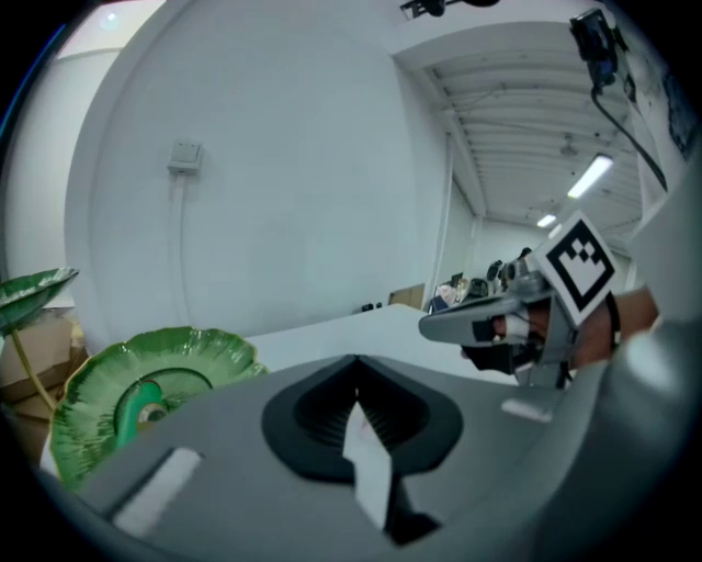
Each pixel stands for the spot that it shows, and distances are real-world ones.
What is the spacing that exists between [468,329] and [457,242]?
348.7 cm

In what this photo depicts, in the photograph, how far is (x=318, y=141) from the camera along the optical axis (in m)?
0.519

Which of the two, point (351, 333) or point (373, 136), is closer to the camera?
point (351, 333)

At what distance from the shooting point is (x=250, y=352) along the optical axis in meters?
0.138

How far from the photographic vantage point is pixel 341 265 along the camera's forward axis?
74.2 cm

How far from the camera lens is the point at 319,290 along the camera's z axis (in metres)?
0.686

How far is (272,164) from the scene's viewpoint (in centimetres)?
44.2

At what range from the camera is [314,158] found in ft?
1.738

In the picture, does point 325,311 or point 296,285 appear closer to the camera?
point 296,285

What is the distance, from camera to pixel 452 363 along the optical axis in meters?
0.386

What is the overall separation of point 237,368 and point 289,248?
1.571 feet

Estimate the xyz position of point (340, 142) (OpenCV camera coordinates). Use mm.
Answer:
(-47, -552, 579)

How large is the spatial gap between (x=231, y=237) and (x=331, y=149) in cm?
49.7

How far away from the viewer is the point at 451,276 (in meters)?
3.064

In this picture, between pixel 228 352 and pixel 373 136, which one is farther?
pixel 373 136

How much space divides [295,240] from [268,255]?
110 millimetres

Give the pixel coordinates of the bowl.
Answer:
(99, 393)

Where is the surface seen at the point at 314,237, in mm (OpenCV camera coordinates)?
(-144, -142, 614)
